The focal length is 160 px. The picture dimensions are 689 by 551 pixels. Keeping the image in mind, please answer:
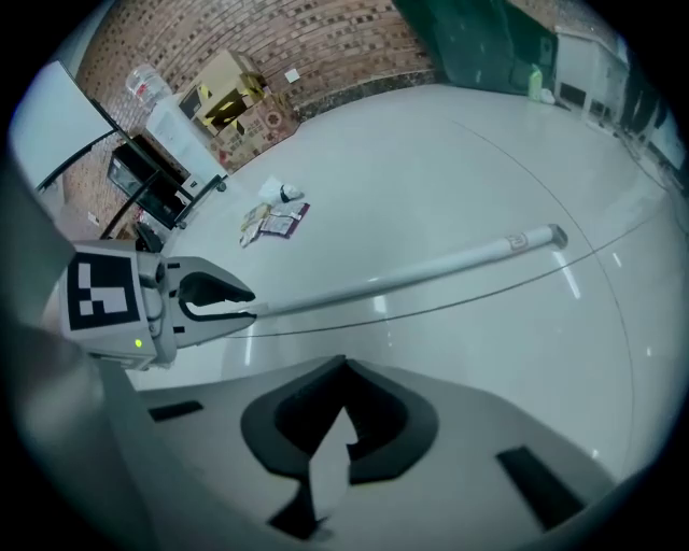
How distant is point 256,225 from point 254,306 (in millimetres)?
207

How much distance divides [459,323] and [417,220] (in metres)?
0.152

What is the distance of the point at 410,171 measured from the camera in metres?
0.278

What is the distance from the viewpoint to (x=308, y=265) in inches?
10.09

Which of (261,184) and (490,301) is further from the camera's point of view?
(261,184)

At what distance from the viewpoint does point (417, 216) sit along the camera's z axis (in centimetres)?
22.5

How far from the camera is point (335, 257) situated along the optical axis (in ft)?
0.801

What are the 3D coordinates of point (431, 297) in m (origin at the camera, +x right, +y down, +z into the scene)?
(0.099, 0.029, 0.170)

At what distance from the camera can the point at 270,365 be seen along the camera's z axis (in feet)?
0.662

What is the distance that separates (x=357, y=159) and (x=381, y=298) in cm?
36.4

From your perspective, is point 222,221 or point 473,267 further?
point 222,221

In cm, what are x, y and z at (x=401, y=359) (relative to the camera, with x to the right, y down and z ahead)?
(6.0, 9.1, 15.3)

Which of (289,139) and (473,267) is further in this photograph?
(289,139)

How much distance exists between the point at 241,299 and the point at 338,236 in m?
0.174

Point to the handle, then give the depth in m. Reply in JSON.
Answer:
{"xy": [430, 270], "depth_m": 0.183}

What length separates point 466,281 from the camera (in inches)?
6.35

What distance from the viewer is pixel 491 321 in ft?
0.437

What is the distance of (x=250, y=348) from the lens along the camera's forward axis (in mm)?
228
